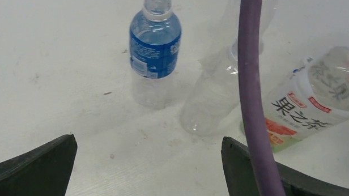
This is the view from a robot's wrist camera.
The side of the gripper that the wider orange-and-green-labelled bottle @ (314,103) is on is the right.
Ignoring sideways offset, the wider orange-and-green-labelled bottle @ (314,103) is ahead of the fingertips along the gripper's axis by 0.100 metres.
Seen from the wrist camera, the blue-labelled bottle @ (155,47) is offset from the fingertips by 0.003 metres to the right.
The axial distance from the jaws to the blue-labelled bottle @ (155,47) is 0.147 metres.
